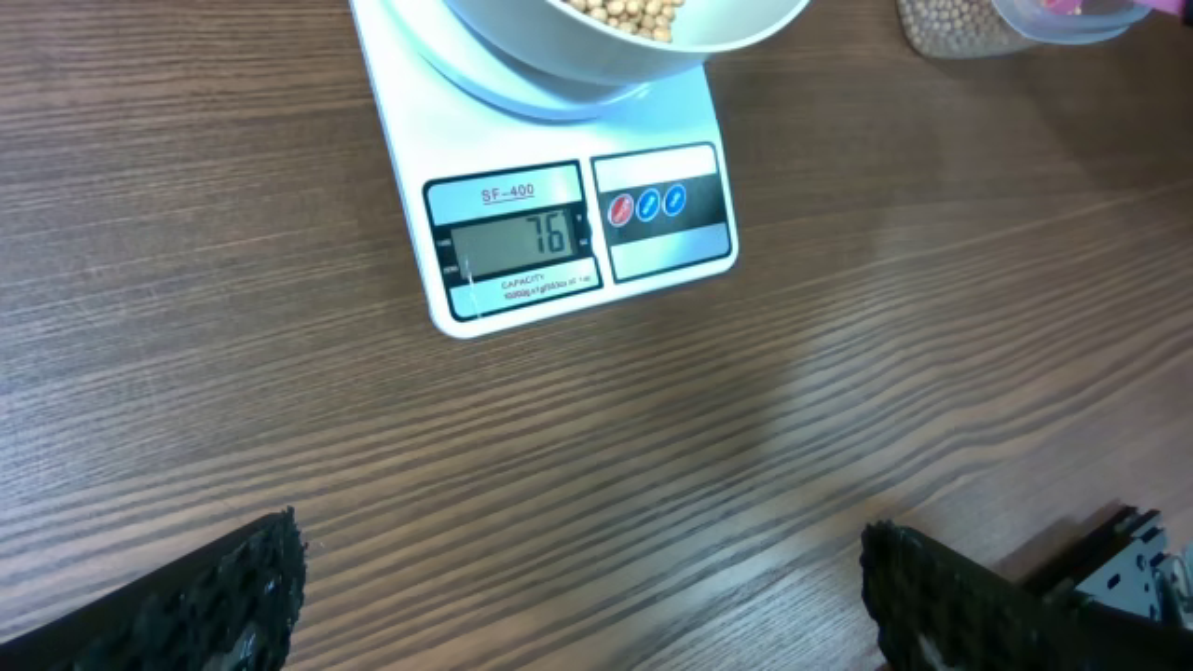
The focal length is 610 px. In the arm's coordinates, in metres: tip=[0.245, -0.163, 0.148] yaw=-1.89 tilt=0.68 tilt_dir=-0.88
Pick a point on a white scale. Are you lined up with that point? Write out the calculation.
White scale: at (565, 178)
Spot straight below the gripper: (435, 459)
Gap right in the picture ≈ 0.046 m
Gap up in the picture ≈ 0.116 m
Picture right, in the arm's axes = (cos(yaw), sin(yaw)) = (cos(-1.89), sin(-1.89)) = (-0.314, -0.949)
Picture up, in the arm's axes = (-sin(yaw), cos(yaw)) = (0.949, -0.314)
Move = gap right × picture right + gap up × picture up = 0.046 × (-0.314, -0.949) + 0.116 × (0.949, -0.314) = (0.096, -0.080) m
New position = tip + move = (0.245, -0.163) + (0.096, -0.080) = (0.341, -0.243) m
Distance to move = √(0.096² + (-0.080)²) = 0.125 m
Lined up (within 0.02 m)? 0.125 ≥ 0.02, so no
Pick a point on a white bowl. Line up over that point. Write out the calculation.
White bowl: at (535, 28)
Spot straight below the gripper: (435, 459)
Gap right in the picture ≈ 0.012 m
Gap up in the picture ≈ 0.137 m
Picture right, in the arm's axes = (cos(yaw), sin(yaw)) = (cos(-1.89), sin(-1.89)) = (-0.314, -0.949)
Picture up, in the arm's axes = (-sin(yaw), cos(yaw)) = (0.949, -0.314)
Move = gap right × picture right + gap up × picture up = 0.012 × (-0.314, -0.949) + 0.137 × (0.949, -0.314) = (0.126, -0.054) m
New position = tip + move = (0.245, -0.163) + (0.126, -0.054) = (0.371, -0.217) m
Distance to move = √(0.126² + (-0.054)²) = 0.137 m
Lined up before moving (within 0.02 m)? 0.137 ≥ 0.02, so no
